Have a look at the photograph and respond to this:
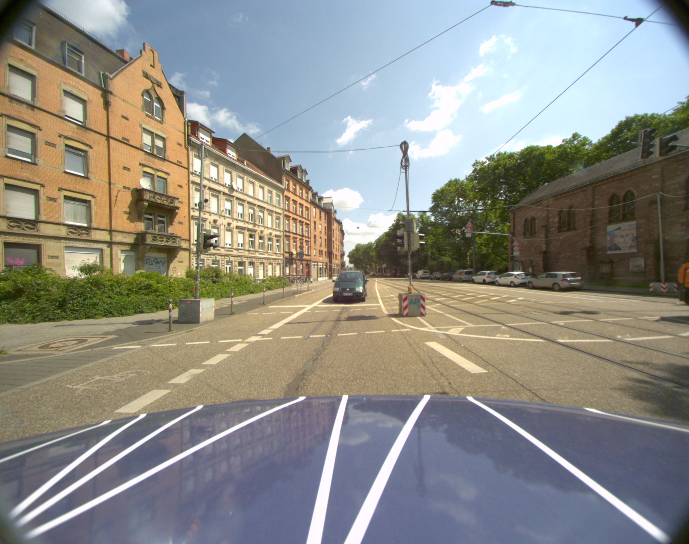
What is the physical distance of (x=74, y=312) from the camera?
8225 millimetres

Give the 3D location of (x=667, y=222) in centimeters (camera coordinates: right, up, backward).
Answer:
(2398, 385, -1805)

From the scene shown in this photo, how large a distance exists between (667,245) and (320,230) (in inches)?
1733

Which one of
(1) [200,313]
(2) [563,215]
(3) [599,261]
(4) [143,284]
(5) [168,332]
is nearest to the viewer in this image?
(5) [168,332]

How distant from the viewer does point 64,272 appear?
51.0 feet

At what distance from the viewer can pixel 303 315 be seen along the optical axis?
981cm

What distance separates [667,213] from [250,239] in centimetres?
3838

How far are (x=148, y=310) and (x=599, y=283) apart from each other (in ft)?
103

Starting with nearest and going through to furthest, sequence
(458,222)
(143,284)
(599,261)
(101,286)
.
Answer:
1. (101,286)
2. (143,284)
3. (599,261)
4. (458,222)

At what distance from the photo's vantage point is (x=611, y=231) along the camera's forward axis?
70.6 feet

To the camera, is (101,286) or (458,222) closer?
(101,286)

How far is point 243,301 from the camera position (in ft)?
46.9

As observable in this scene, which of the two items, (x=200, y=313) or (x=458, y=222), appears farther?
(x=458, y=222)

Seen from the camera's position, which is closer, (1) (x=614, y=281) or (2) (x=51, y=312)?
(2) (x=51, y=312)

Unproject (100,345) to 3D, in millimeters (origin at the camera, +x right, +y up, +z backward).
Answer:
(-5926, -1705, -5852)

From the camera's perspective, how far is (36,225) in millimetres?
14496

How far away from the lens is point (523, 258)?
102 feet

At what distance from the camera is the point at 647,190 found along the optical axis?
1910 cm

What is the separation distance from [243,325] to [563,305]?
1330 cm

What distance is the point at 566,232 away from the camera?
25.5 metres

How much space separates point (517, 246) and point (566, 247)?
4.71 metres

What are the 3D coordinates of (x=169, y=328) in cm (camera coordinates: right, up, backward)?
(-549, -169, -756)

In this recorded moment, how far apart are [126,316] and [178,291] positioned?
3338mm
